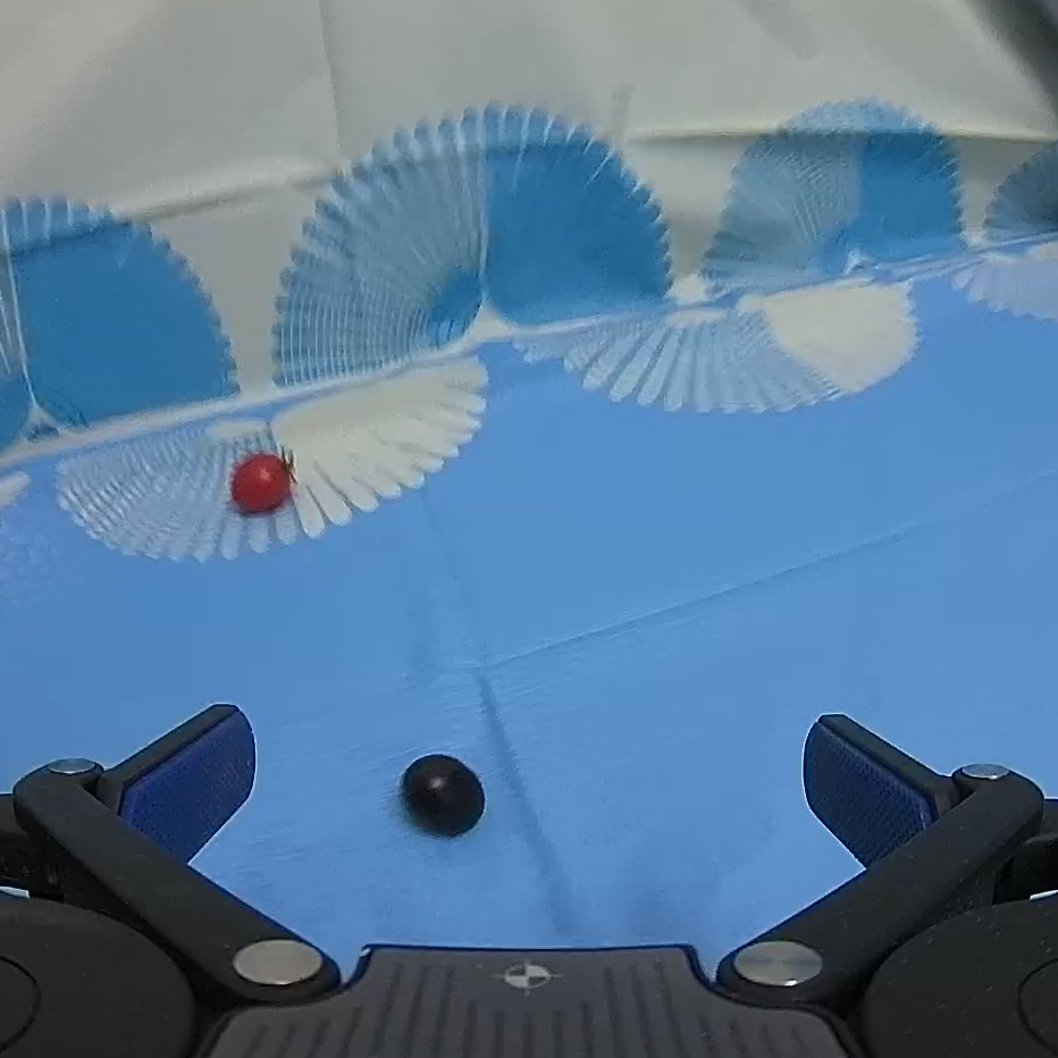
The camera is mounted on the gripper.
Q1. Working left-to-right across the frame, which of the red tomato at column 263, row 476 and the small dark round fruit at column 439, row 788 gets handled last, the small dark round fruit at column 439, row 788 or the red tomato at column 263, row 476?
A: the red tomato B: the small dark round fruit
A1. B

Q2. Numbering them 1 and 2 from the right in this photo, which gets number 1, the red tomato at column 263, row 476 or the small dark round fruit at column 439, row 788?
A: the small dark round fruit B: the red tomato
A2. A

Q3. If both were identical tools, which would look larger to this wrist camera, the red tomato at column 263, row 476 or the small dark round fruit at column 439, row 788?
A: the red tomato B: the small dark round fruit
A3. B

